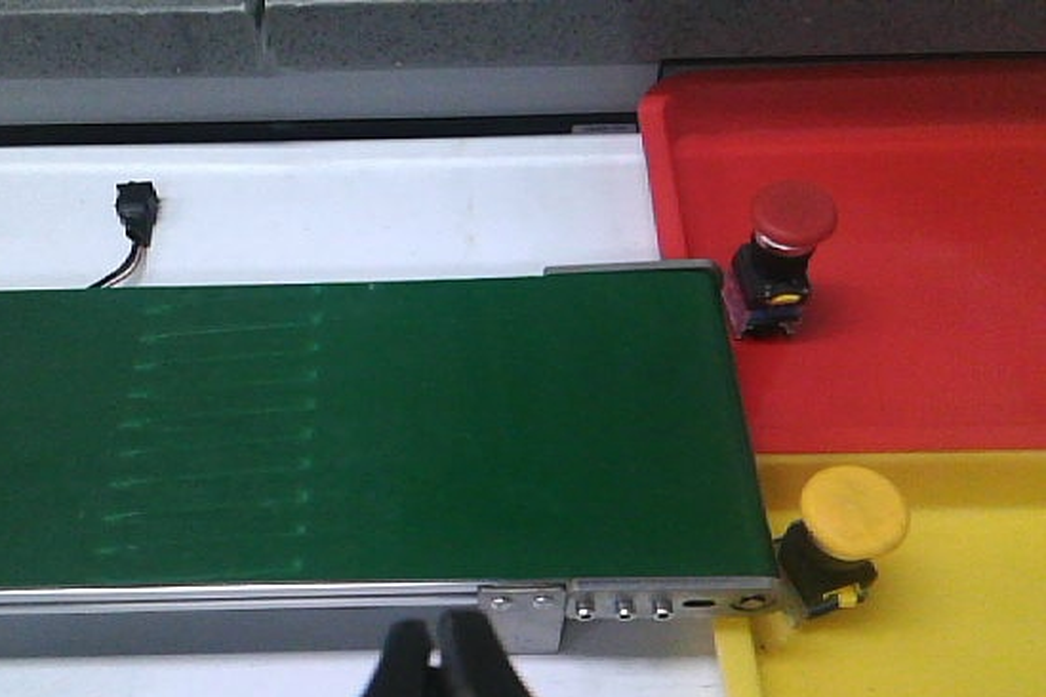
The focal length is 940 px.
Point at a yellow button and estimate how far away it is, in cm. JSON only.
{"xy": [852, 509], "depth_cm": 34.5}
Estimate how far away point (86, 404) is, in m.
0.395
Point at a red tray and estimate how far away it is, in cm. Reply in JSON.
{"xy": [917, 353], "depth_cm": 47.2}
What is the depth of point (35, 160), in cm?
58.0
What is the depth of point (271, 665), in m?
0.405
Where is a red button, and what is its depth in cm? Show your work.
Pixel: (793, 214)
Opposite edges: (753, 217), (837, 217)
Apparent size = 837 − 753 = 84 px
True size ≈ 3.6 cm
Depth = focal length × true size / apparent size = 940 × 3.6 / 84 = 40.3 cm
